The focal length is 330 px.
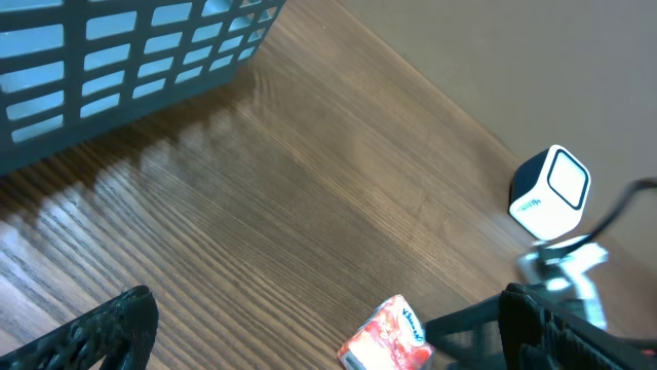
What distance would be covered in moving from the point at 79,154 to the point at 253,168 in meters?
0.13

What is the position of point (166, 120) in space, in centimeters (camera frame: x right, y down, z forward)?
(-14.6, -5.8, 29.7)

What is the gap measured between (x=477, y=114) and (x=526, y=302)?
0.61 meters

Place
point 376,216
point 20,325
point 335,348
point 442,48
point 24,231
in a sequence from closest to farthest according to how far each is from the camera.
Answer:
point 20,325
point 24,231
point 335,348
point 376,216
point 442,48

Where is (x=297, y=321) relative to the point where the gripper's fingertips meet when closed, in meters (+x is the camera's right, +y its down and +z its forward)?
(-0.025, 0.073, 0.166)

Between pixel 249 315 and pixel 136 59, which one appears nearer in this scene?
pixel 136 59

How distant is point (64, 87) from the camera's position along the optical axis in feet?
0.64

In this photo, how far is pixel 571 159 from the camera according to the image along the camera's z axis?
51.8 centimetres

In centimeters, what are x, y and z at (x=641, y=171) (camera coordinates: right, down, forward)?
(53.6, -2.6, 56.8)

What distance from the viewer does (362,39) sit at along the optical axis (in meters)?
0.57

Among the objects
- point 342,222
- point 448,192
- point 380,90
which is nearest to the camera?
point 342,222

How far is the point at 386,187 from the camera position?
39.9 cm

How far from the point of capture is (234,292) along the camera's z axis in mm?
249

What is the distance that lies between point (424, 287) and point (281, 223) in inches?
6.50

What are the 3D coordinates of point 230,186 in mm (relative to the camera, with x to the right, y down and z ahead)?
(-88, 0, 294)

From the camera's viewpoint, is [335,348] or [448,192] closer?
[335,348]

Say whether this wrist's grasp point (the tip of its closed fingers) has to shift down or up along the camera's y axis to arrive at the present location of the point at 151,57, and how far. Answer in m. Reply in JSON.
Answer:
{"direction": "up", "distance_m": 0.124}

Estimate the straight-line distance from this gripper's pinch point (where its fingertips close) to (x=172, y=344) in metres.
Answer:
0.17

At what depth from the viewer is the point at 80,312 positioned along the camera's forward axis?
199 mm

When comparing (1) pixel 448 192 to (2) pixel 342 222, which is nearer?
(2) pixel 342 222

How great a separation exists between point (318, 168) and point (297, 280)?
0.13 m

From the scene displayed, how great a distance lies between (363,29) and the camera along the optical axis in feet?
1.95

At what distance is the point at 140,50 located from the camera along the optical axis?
0.22 meters

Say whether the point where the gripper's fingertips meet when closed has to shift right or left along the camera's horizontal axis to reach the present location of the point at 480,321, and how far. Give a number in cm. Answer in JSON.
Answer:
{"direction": "right", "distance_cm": 10.3}

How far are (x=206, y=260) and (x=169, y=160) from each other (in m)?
0.09

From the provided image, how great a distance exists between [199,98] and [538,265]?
338 mm

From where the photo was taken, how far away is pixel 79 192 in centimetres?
23.2
